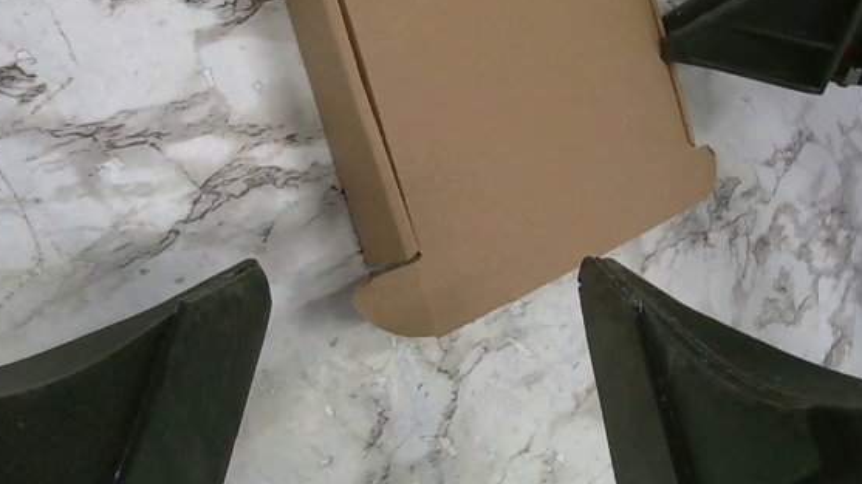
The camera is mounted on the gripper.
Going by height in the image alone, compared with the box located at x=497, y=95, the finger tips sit lower.
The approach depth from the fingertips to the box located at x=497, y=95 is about 10.7 centimetres.
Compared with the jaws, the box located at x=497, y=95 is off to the right.
